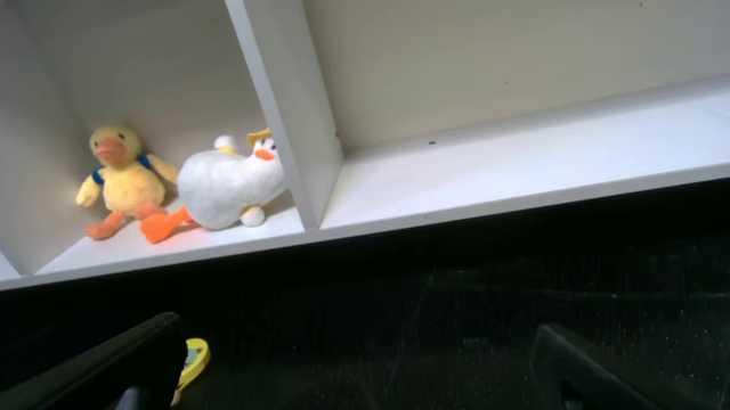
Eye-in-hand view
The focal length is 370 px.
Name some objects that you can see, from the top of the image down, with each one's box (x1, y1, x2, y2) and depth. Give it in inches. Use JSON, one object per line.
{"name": "yellow plush duck", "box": [76, 126, 179, 240], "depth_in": 17.0}
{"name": "white plush duck", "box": [141, 129, 285, 244], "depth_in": 13.4}

